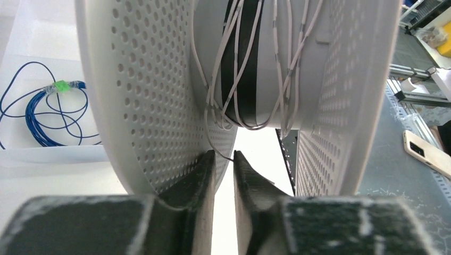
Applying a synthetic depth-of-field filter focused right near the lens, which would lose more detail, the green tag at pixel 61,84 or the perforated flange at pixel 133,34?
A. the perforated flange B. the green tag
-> B. the green tag
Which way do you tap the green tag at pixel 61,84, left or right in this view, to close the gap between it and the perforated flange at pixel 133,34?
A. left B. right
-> B. right
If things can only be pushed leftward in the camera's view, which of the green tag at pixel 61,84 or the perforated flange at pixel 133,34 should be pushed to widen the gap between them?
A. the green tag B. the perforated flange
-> A. the green tag
